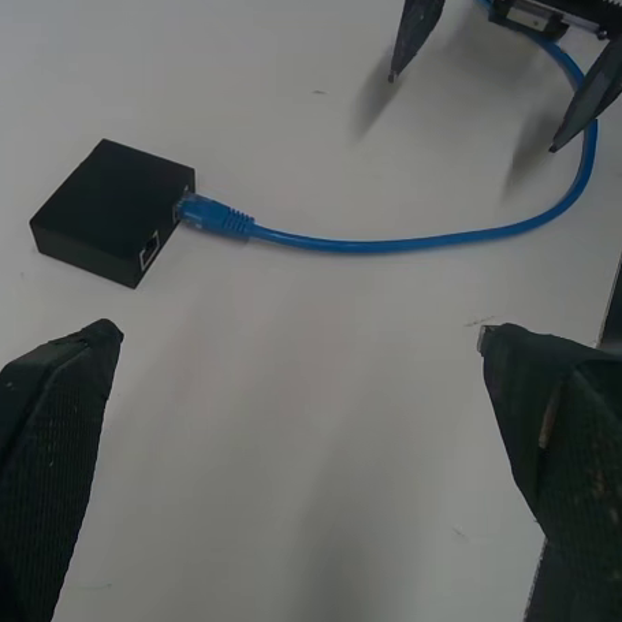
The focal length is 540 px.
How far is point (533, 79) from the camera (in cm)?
31.2
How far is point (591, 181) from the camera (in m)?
0.272
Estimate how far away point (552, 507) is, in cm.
7.4
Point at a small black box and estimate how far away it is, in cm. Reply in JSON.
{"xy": [110, 218], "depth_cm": 20.8}
